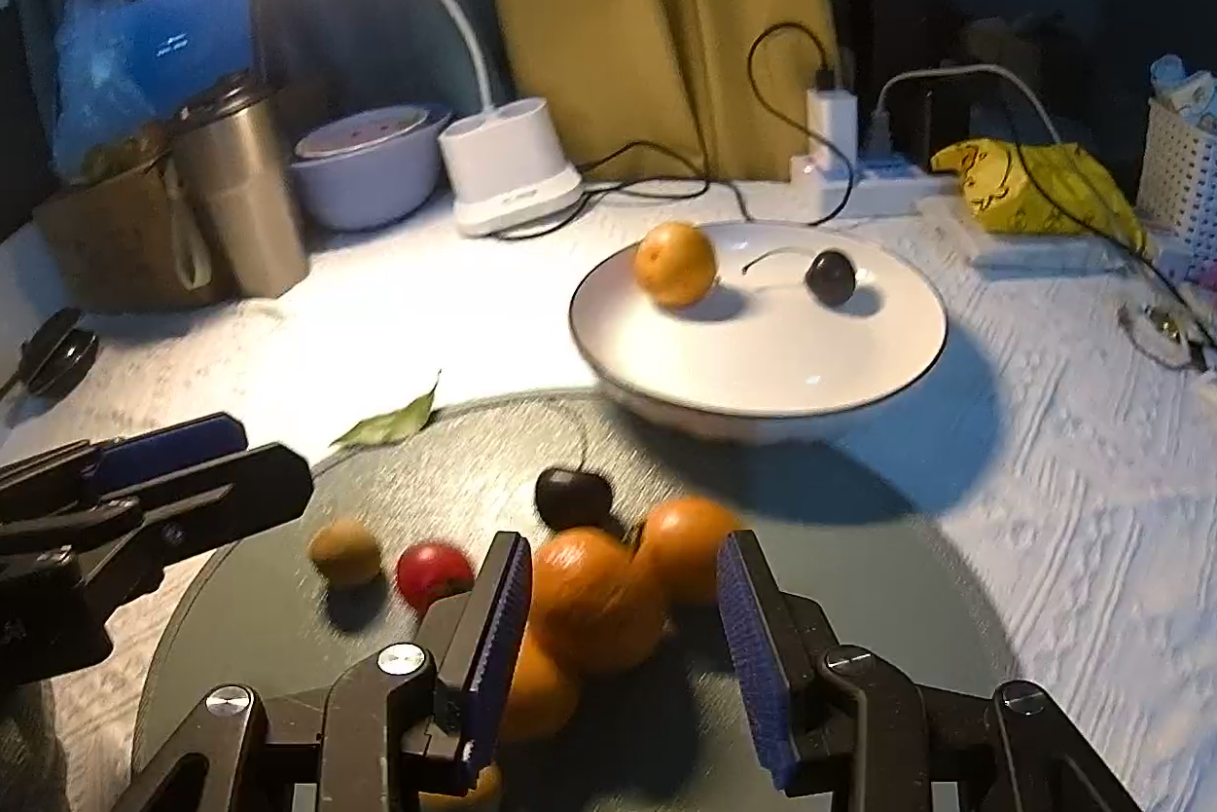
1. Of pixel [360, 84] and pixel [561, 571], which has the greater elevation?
Pixel [360, 84] is higher.
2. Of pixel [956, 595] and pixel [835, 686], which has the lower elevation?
It's pixel [956, 595].
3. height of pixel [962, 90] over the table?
It's 9.6 centimeters up.
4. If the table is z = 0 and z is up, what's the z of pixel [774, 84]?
Its height is 8.3 centimeters.
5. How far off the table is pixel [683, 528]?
Its height is 3.2 centimeters.
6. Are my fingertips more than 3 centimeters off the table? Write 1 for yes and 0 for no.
1
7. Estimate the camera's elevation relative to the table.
It's 17.6 centimeters up.
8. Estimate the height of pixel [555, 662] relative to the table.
It's 2.5 centimeters up.
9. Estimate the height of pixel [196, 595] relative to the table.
It's 0.0 centimeters up.
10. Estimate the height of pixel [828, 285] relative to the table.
Its height is 1.9 centimeters.
